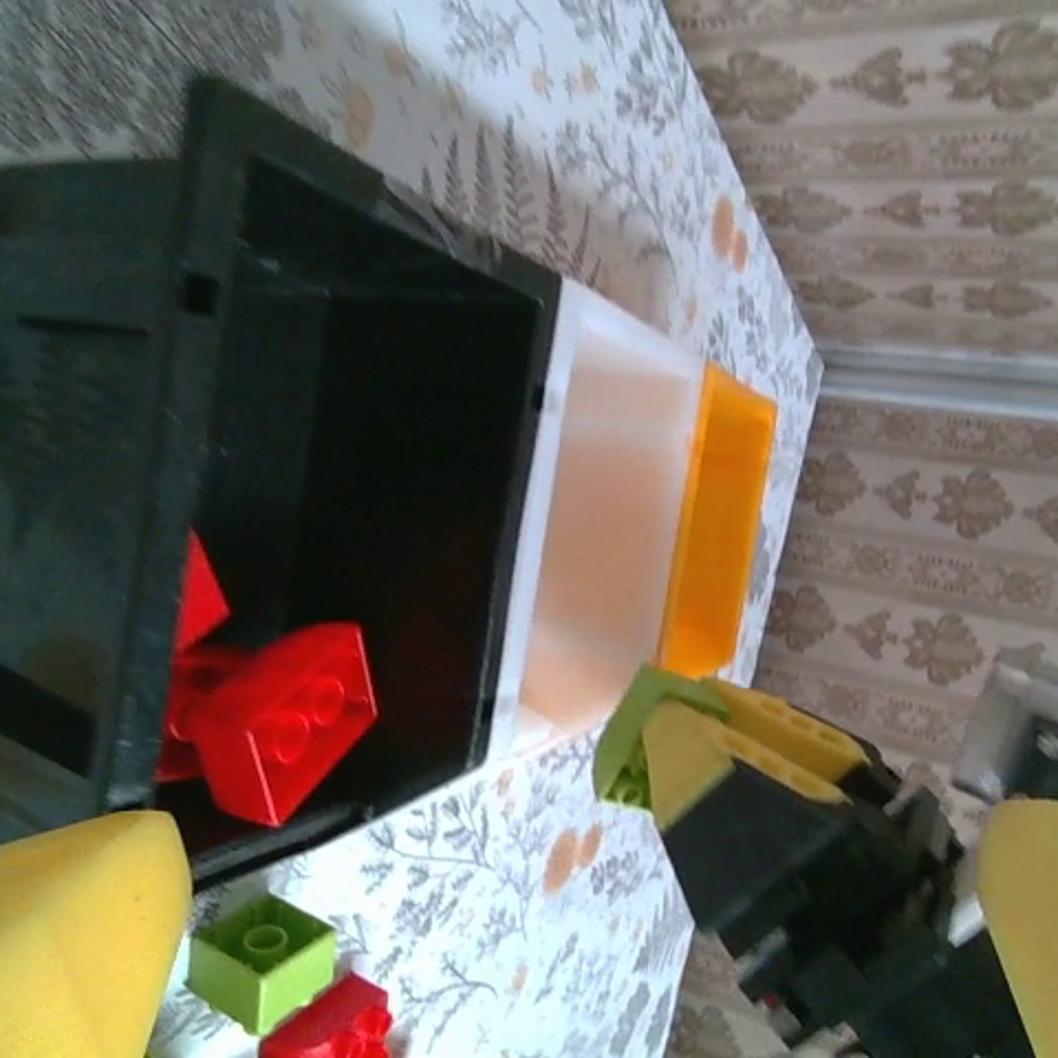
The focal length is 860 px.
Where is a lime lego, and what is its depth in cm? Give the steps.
Position in the image: (265, 959)
Edge pixels: (227, 915), (298, 1008)
Apparent span = √((298 - 227)² + (1008 - 915)²) = 117 px
True span ≈ 3.8 cm
Distance = focal length · true span / apparent span = 860 · 3.8 / 117 = 27.9 cm
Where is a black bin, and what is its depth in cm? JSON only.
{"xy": [98, 441], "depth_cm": 15.4}
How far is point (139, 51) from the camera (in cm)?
20.2
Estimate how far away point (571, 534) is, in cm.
36.1
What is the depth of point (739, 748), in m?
0.271
